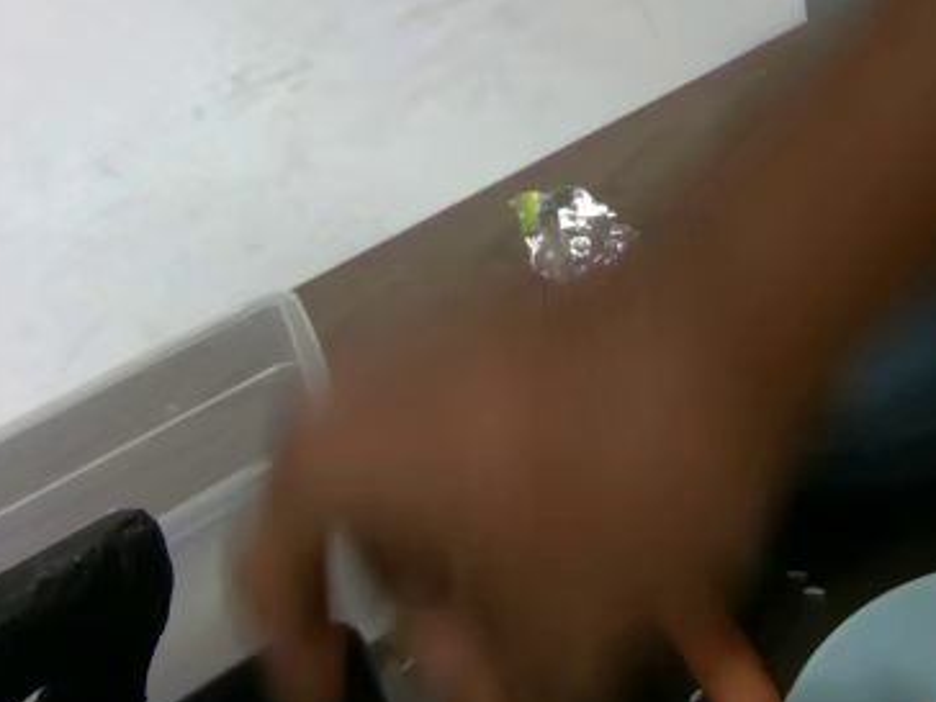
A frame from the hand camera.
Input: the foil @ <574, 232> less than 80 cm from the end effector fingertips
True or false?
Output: True.
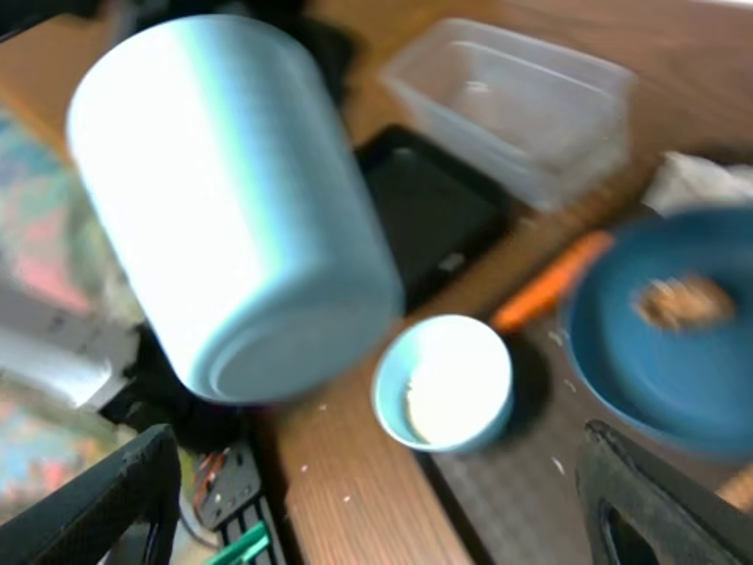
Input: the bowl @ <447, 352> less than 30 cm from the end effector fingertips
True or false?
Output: False.
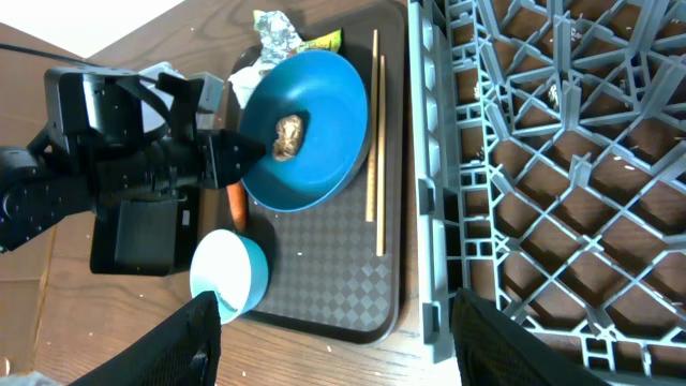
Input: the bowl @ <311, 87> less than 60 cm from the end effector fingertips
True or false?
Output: True.
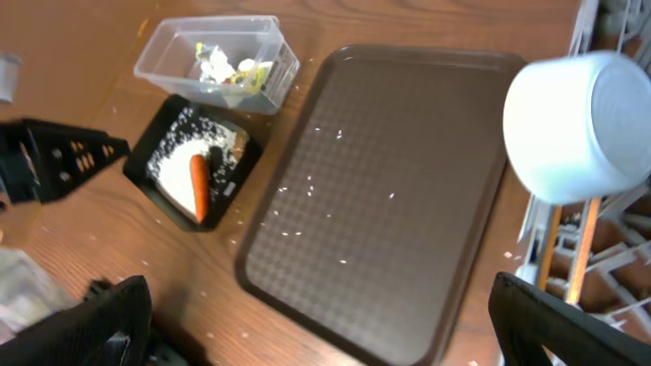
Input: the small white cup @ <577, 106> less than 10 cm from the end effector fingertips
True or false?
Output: False.
